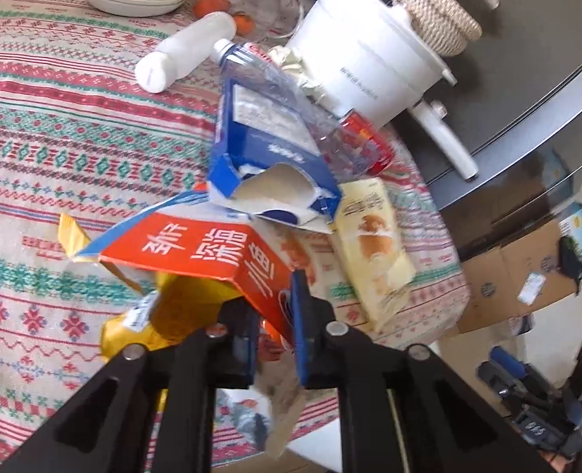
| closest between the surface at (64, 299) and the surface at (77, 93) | The surface at (64, 299) |
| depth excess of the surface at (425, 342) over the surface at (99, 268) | 154 millimetres |
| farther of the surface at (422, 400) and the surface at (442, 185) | The surface at (442, 185) |
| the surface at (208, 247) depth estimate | 109 millimetres |
